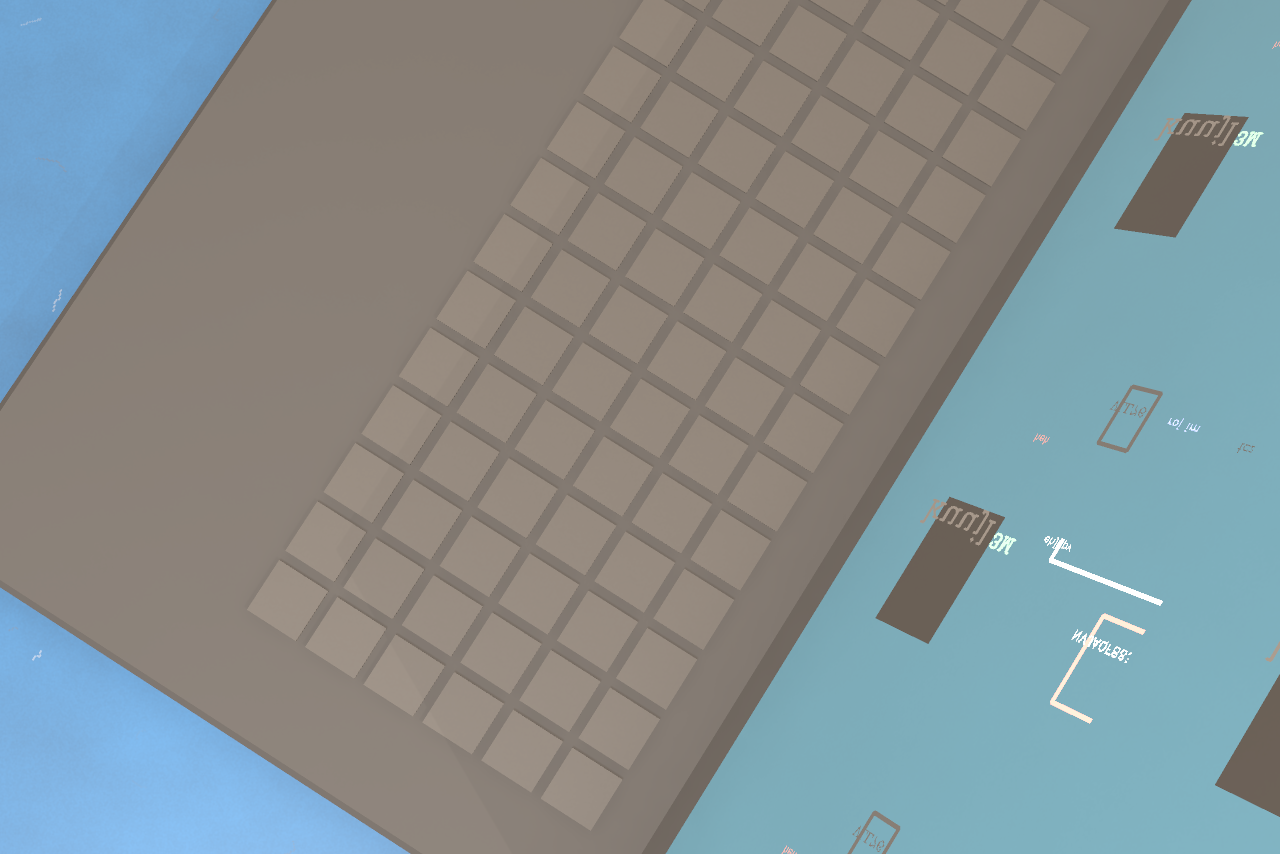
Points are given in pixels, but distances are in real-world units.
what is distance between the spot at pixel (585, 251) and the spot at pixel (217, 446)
11.5 cm.
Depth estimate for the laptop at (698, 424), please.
51.7 cm.
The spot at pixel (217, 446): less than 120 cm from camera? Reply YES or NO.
YES.
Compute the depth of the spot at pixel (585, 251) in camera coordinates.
52.3 cm.
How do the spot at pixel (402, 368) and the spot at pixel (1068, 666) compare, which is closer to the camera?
The spot at pixel (1068, 666).
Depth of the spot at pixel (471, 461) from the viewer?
51.6 cm.
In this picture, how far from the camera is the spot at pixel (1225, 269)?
45.5 cm.
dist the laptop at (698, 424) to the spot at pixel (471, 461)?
6.3 cm.
